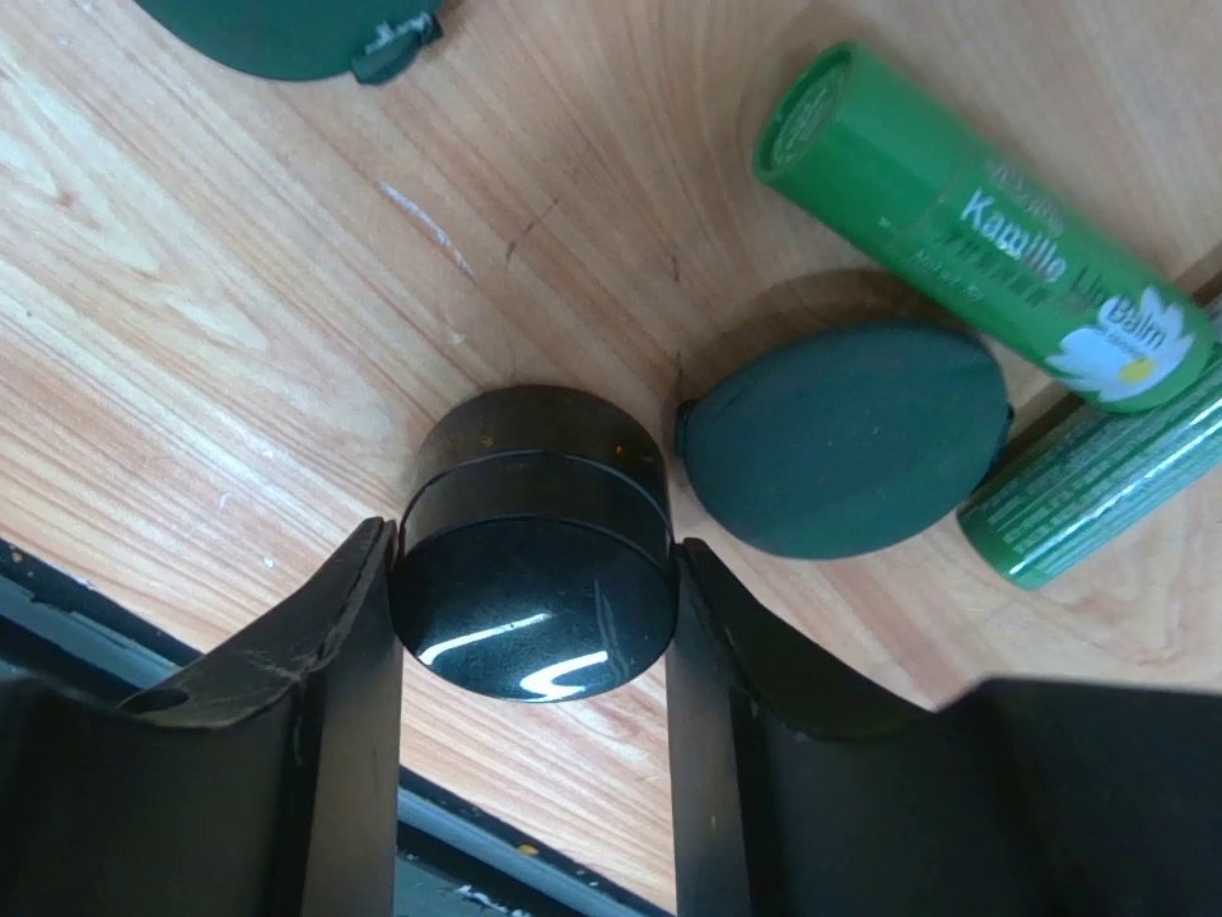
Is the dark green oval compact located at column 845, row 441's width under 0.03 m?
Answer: Nope.
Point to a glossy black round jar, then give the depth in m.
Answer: column 535, row 573, 0.12 m
